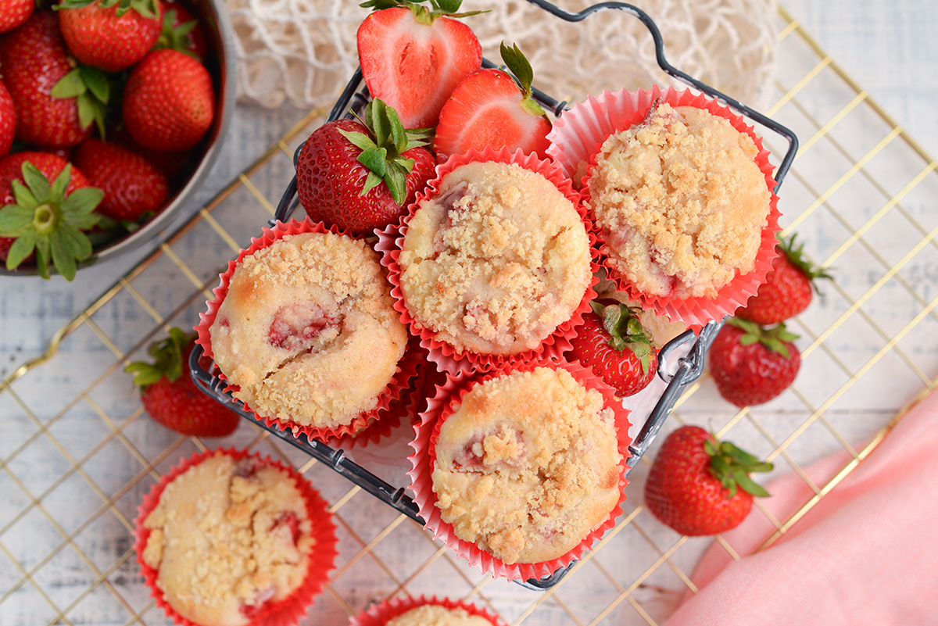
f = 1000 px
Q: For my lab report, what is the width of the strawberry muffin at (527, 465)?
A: 6.0 cm
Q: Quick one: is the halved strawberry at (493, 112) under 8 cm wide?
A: yes
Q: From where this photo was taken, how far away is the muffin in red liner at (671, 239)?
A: 31.2 cm
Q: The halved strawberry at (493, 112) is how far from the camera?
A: 32.6 cm
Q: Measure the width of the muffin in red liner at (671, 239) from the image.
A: 6.5 cm
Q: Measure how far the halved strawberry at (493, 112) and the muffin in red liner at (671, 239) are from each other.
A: 7.1 cm
